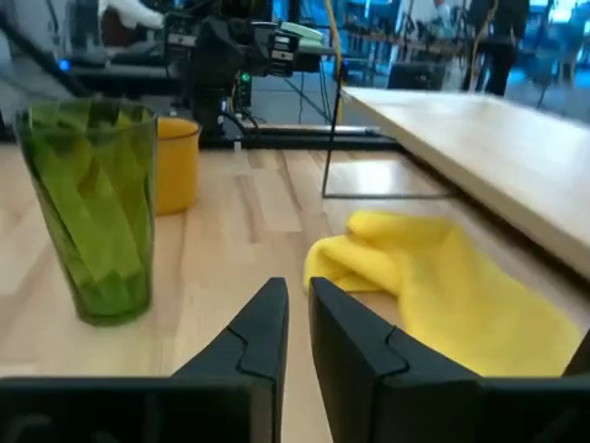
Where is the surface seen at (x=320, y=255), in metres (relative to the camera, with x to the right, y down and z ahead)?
(0.022, 0.031, 0.365)

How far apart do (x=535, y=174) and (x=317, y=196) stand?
1.077 ft

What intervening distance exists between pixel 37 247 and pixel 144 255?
171 millimetres

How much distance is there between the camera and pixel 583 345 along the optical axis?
17.1 centimetres

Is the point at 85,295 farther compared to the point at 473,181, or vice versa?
the point at 85,295

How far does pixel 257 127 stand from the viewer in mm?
754

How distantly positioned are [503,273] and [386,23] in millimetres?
4667

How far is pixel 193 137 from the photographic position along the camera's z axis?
0.446 m

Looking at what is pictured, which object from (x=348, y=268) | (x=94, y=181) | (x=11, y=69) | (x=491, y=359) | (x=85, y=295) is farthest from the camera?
(x=11, y=69)

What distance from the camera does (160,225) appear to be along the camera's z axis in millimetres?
444

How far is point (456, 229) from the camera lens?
0.392m

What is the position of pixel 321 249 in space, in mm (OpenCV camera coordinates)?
(23, 25, 367)

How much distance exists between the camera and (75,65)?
3.179ft

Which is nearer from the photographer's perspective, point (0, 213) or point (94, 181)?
point (94, 181)

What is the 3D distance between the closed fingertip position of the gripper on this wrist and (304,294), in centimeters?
25.8

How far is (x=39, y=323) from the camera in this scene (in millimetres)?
295

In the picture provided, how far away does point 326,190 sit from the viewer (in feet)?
1.913

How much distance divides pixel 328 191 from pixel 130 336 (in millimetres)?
362

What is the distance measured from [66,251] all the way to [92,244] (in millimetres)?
22

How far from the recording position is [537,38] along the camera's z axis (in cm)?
412.3

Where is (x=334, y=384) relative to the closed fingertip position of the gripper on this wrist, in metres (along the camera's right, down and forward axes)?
(0.006, 0.015, -0.026)

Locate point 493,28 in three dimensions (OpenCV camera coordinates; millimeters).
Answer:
(1950, -1899, 4076)

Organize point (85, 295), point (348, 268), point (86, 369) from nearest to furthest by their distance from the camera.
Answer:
point (86, 369) → point (85, 295) → point (348, 268)

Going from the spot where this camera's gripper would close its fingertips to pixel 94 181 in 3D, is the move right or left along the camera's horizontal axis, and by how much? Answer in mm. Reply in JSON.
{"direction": "left", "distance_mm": 127}

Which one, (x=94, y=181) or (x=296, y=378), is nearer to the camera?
(x=94, y=181)

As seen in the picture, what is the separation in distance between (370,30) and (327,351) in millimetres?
4992

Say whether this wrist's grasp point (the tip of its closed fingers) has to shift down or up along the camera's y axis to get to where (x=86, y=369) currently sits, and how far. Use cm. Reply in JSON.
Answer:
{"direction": "down", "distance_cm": 8.3}
